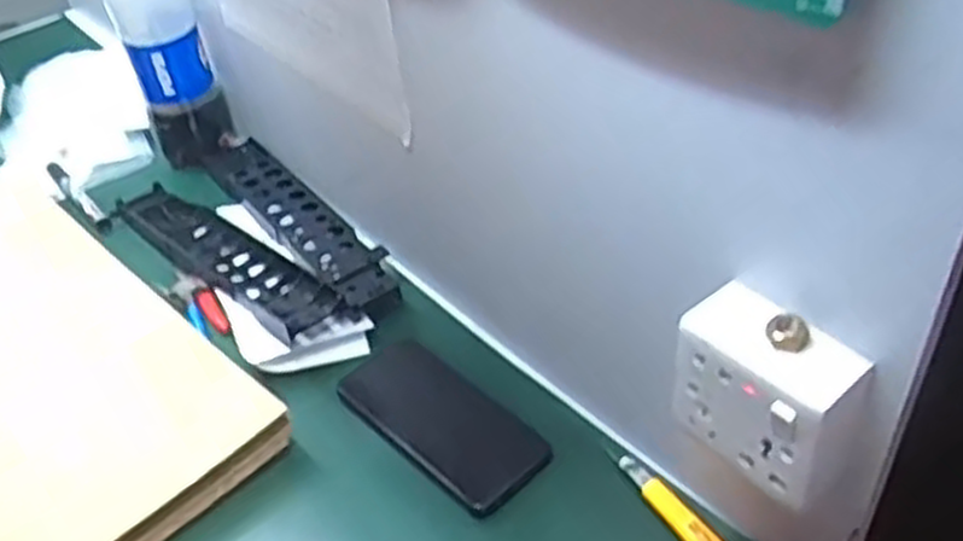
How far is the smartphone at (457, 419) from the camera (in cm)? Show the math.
Edge pixels: (369, 357), (522, 488)
True size parallel to the image plane ≈ 15.5 cm
Size in pixels = sqrt((522 - 369)^2 + (488 - 357)^2) = 201 px
Focal length ≈ 920 px
Distance = focal length * true size / size in pixels = 920 * 15.5 / 201 = 70.9 cm
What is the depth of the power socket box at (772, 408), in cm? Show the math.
Edge pixels: (678, 328), (850, 434)
True size parallel to the image plane ≈ 10.6 cm
Size in pixels = sqrt((850 - 678)^2 + (434 - 328)^2) = 202 px
Distance = focal length * true size / size in pixels = 920 * 10.6 / 202 = 48.3 cm
